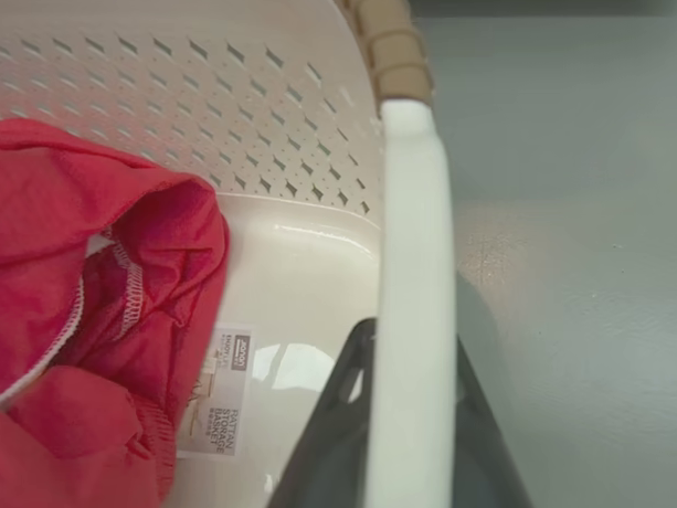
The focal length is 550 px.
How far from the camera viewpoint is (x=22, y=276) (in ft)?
0.625

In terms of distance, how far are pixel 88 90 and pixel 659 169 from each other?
21.9 cm

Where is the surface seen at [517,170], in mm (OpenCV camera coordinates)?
(73, -34, 217)

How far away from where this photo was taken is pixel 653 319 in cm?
19.3

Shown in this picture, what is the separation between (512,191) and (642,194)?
0.053m

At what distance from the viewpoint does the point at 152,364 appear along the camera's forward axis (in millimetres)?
222

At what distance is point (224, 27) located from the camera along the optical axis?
6.95 inches

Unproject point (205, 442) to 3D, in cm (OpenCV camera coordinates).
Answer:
(-5.3, 7.6, 22.2)

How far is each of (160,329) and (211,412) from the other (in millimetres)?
39

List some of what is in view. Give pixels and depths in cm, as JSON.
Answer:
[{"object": "bottom label", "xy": [220, 393], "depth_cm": 22.9}]

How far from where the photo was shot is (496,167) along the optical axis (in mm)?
219

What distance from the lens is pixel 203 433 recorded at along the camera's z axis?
0.733ft

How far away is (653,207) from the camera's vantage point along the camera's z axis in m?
0.206

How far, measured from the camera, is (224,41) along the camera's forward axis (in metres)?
0.180
